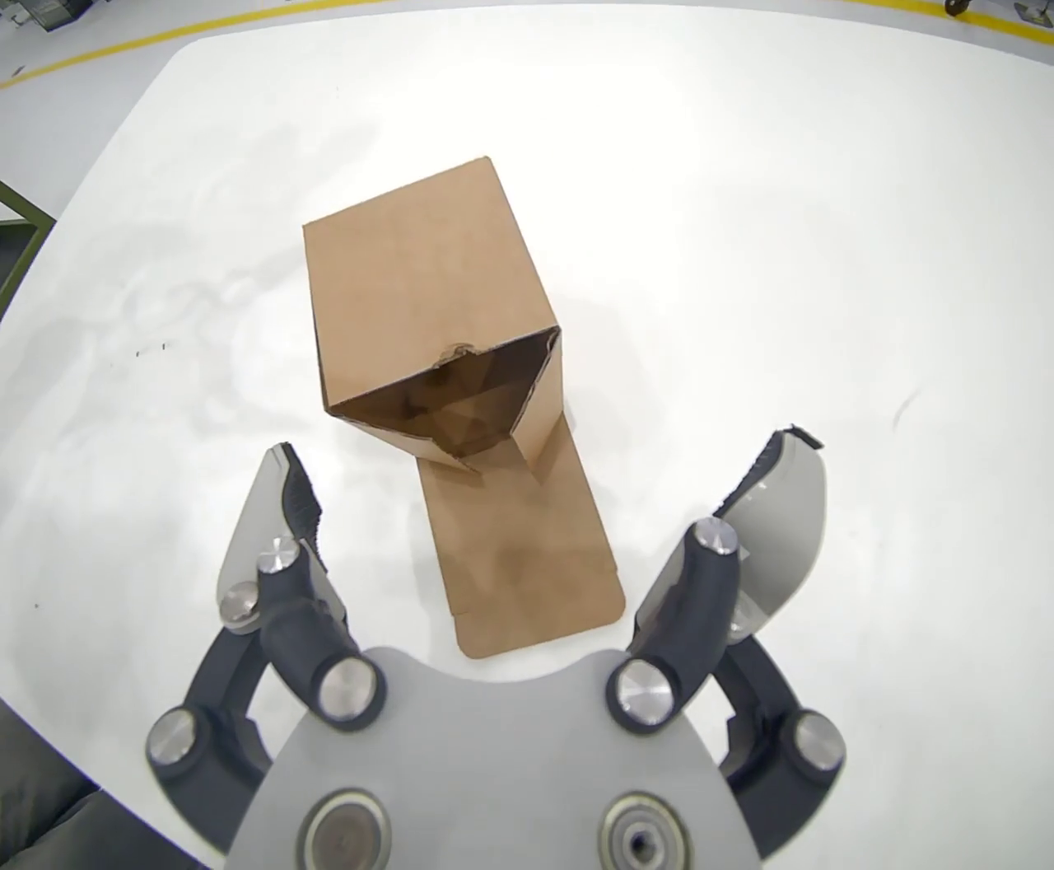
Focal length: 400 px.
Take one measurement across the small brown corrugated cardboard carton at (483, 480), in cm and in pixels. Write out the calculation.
Physical size ≈ 19.5 cm
Edges: (379, 196), (542, 641)
Apparent size = sqrt((542 - 379)^2 + (641 - 196)^2) = 474 px
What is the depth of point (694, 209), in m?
0.219
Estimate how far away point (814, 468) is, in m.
0.079
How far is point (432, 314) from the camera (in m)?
0.132
